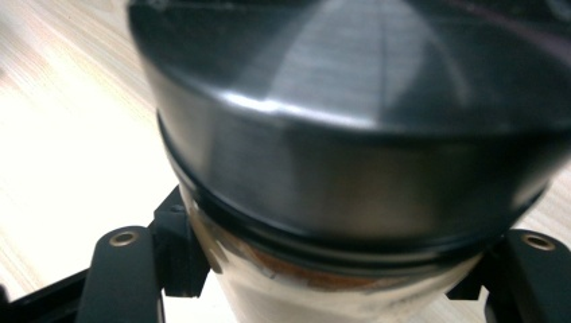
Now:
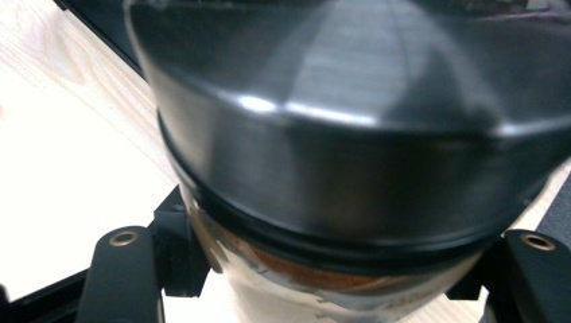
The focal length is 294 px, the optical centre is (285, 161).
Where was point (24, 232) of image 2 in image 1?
[34, 185]
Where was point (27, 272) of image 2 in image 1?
[35, 232]
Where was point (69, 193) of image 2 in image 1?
[84, 139]
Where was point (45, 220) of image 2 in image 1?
[57, 171]
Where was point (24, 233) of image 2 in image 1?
[34, 187]
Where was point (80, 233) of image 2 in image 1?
[96, 186]
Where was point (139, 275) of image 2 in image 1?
on the gripper
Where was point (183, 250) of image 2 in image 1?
on the gripper
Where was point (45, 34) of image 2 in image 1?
out of view
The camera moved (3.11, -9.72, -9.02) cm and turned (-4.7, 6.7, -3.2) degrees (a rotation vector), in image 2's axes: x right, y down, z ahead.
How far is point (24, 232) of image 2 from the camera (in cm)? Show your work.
Same point in image 1: (34, 185)
Lens distortion: small
With the camera's turn undone = (34, 185) rotated by (4.7, -6.7, 3.2) degrees = (-32, 146)
Disparity in y = 146 - 232 = -86 px
Pixels from centre = 146 - 161 = -15 px
Depth = (focal length * move down - pixels from centre * move ahead) / disparity = (294 * (-9.72) - (-15) * (-9.02)) / (-86) = (-2857.68 - 135.3) / (-86) = -2992.98 / (-86) = 34.8 cm
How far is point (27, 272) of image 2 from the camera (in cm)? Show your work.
Same point in image 1: (35, 232)
Lens distortion: small
With the camera's turn undone = (35, 232) rotated by (4.7, -6.7, 3.2) degrees = (-30, 197)
Disparity in y = 197 - 272 = -75 px
Pixels from centre = 197 - 161 = 36 px
Depth = (focal length * move down - pixels from centre * move ahead) / disparity = (294 * (-9.72) - 36 * (-9.02)) / (-75) = (-2857.68 - (-324.72)) / (-75) = -2532.96 / (-75) = 33.8 cm
